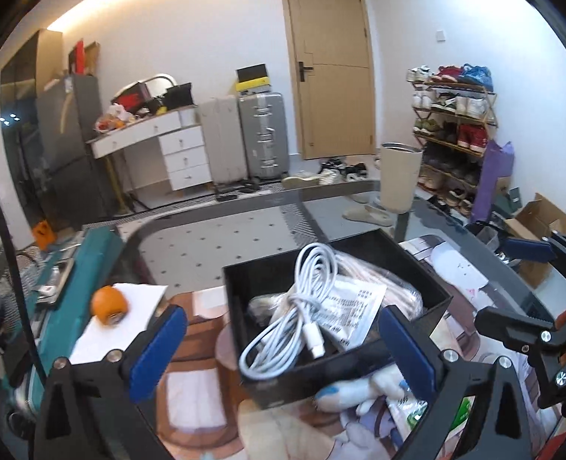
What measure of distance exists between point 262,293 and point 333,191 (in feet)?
1.218

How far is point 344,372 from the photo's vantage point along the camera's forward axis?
13.8 cm

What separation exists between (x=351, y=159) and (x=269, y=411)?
2442 millimetres

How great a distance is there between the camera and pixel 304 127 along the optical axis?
2153mm

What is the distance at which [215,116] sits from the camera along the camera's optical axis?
4.934 feet

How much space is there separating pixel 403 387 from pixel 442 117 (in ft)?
6.085

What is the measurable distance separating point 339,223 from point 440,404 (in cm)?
37.6

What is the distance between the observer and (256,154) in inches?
67.59

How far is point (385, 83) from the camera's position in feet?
6.215

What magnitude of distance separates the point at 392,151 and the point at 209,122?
1.532m

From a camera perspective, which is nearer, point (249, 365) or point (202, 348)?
point (249, 365)

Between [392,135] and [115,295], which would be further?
[392,135]

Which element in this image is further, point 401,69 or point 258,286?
point 401,69

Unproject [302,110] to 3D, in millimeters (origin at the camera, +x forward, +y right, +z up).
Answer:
(2056, 188, 1185)

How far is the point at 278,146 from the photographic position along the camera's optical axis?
1.714 metres

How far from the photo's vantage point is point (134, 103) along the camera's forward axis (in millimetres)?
1456

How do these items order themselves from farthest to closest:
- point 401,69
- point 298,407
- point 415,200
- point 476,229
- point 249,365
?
1. point 401,69
2. point 476,229
3. point 415,200
4. point 298,407
5. point 249,365

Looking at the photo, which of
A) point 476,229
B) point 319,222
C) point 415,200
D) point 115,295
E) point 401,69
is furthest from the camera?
point 401,69

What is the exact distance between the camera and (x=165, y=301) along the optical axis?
0.271 metres

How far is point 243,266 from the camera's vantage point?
8.27 inches

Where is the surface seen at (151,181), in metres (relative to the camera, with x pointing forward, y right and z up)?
(2.009, -1.322, 0.504)

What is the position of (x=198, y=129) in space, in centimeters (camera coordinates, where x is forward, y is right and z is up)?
(152.8, -63.8, 76.6)

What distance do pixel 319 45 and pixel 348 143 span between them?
3.737 ft
